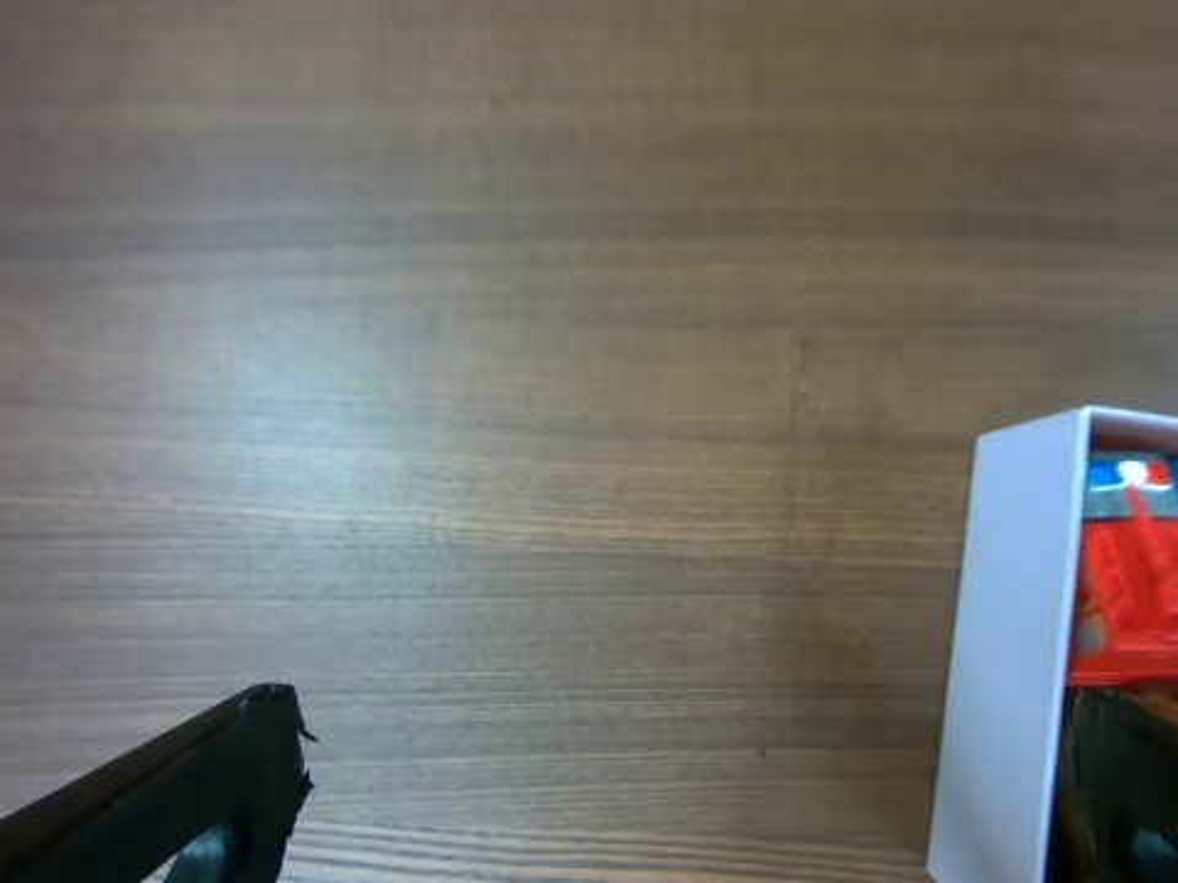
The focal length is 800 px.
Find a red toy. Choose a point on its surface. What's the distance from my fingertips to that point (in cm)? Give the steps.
Where the fingertips would meet: at (680, 725), depth ≈ 9.5 cm
Red toy: at (1154, 624), depth ≈ 26.4 cm
Ahead = object depth - fingertip depth = 26.4 - 9.5 = 16.9 cm
Right of the fingertips ≈ 15.6 cm
Down from the fingertips ≈ 2.6 cm
Straight-line distance = √(ahead² + right² + down²) = √(16.9² + 15.6² + 2.6²) = 23.1 cm
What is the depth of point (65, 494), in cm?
34.2
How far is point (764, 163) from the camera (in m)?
0.370
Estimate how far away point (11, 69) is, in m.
0.363
